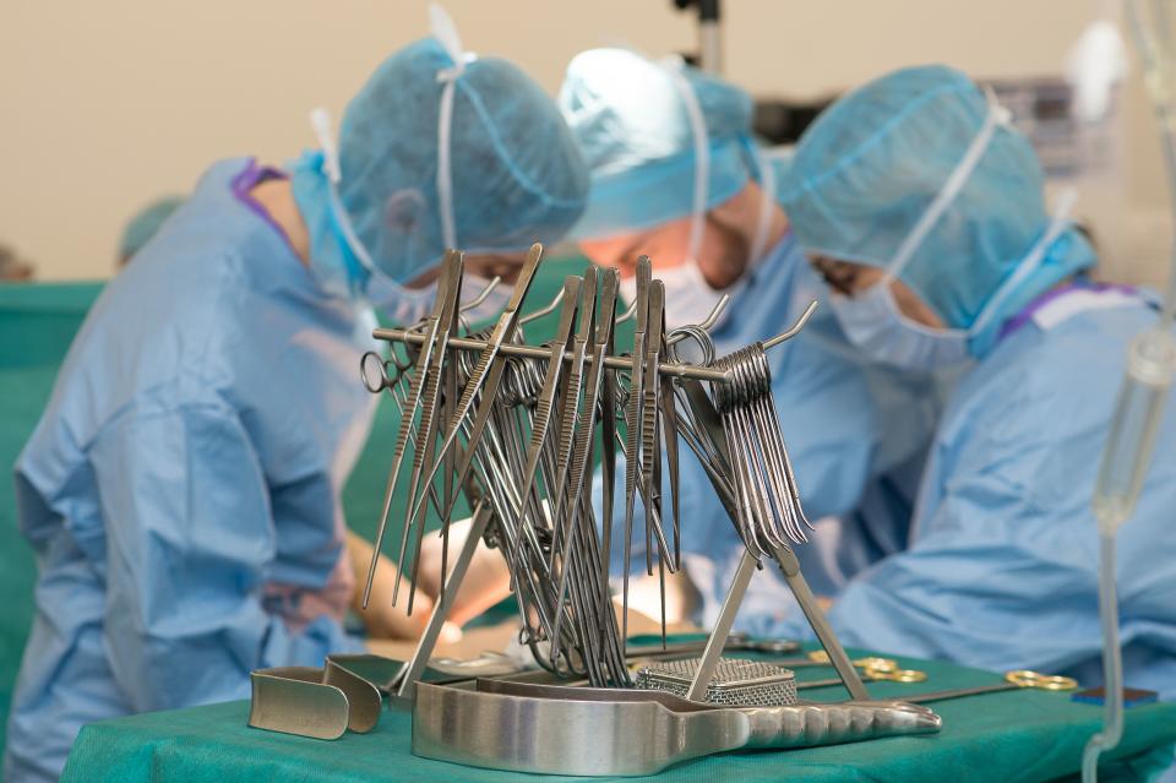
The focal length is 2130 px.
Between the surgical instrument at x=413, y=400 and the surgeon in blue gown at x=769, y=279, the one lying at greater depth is the surgeon in blue gown.
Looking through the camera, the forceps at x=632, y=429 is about 125 cm away.
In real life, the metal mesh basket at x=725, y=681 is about 10 cm long.
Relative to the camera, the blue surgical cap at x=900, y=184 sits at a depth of 186 cm.
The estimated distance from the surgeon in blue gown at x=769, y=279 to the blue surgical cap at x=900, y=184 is 30 cm.
